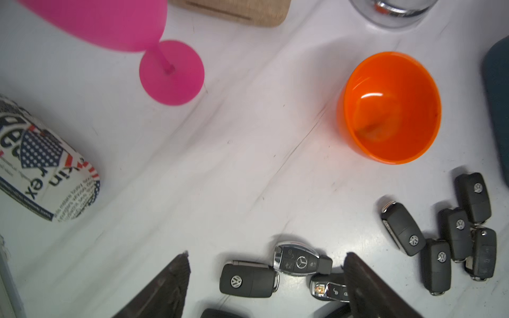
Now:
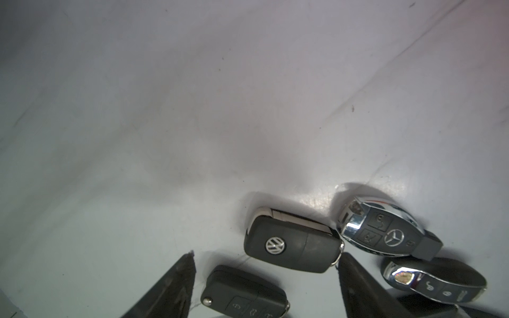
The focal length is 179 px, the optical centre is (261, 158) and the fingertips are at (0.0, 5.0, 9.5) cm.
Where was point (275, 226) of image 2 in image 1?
[234, 269]
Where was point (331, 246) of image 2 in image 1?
[269, 276]
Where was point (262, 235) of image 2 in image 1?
[227, 276]
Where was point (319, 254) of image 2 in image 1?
[263, 282]
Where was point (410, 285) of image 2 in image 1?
[326, 294]
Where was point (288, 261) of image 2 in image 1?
[246, 291]
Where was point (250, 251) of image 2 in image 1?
[223, 289]
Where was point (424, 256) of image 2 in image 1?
[325, 271]
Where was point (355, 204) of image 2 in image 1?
[276, 247]
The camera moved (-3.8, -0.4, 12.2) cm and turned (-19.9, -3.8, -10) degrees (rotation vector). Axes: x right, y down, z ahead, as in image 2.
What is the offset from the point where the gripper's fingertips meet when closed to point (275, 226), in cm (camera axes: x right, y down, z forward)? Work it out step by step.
Same point in image 1: (234, 269)
Lens distortion: small, but non-square pixels can throw off triangulation
Depth ≈ 11.3 cm
Right of the camera ≈ 0.9 cm
Down from the camera ≈ 4.0 cm
From the fingertips = (right, down, depth) - fingertips = (0.9, 4.0, 11.3) - (0.0, 5.0, 9.5) = (0.9, -1.0, 1.8) cm
Is that point where the fingertips would close? no
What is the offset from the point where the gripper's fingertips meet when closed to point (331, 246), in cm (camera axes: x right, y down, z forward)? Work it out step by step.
Same point in image 1: (269, 276)
Lens distortion: small
Without the rotation = (269, 276) rotated by (19.9, 3.8, 10) degrees = (266, 202)
Disparity in x = 266 - 331 = -65 px
Pixels from centre = 266 - 261 = 5 px
Depth = (focal length · move right - pixels from centre · move ahead) / disparity = (179 · (-3.8) - 5 · 12.2) / (-65) = (-680.2 - 61) / (-65) = -741.2 / (-65) = 11.4 cm
Right of the camera ≈ 4.4 cm
Down from the camera ≈ 5.2 cm
From the fingertips = (right, down, depth) - fingertips = (4.4, 5.2, 11.4) - (0.0, 5.0, 9.5) = (4.4, 0.2, 1.9) cm
Is that point where the fingertips would close? no
